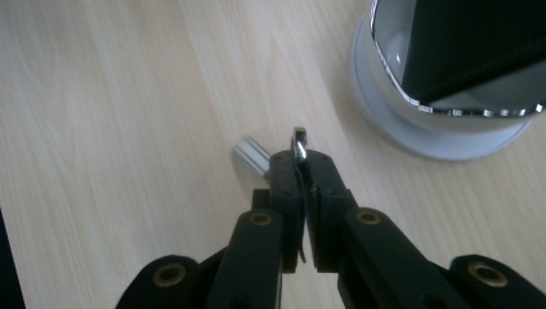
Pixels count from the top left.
Of pixel (x=495, y=63) and pixel (x=79, y=151), the camera is farther from pixel (x=79, y=151).
Measured point to point, pixel (x=27, y=49) and pixel (x=79, y=151) are 4.0 in apart.
The distance from the camera to pixel (x=27, y=49) is 9.6 in.
Measured from the camera, pixel (x=289, y=296) is 9.0 in away.
